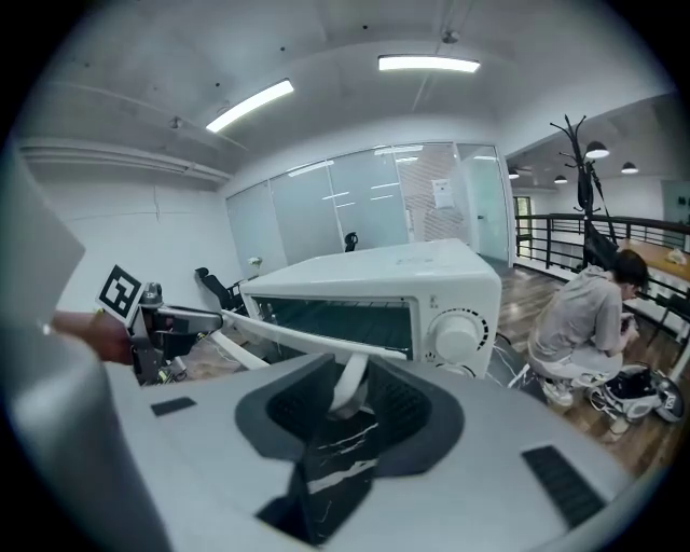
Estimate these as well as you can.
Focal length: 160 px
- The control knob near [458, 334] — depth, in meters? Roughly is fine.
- ~0.11 meters.
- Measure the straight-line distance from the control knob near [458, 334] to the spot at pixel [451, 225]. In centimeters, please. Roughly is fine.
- ~297 centimeters.
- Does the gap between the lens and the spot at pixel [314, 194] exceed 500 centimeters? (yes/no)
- No.
